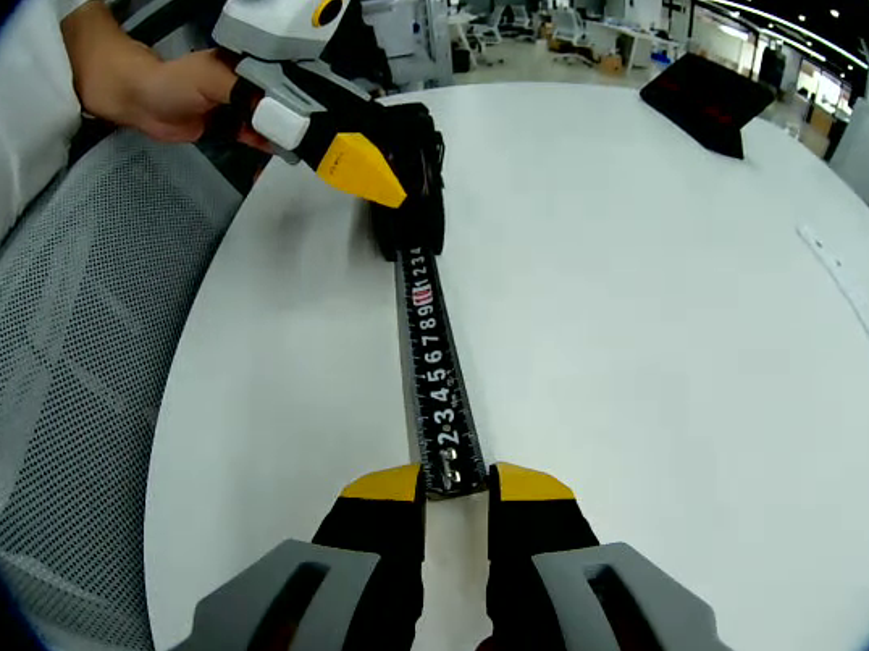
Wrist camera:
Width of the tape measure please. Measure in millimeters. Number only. 25
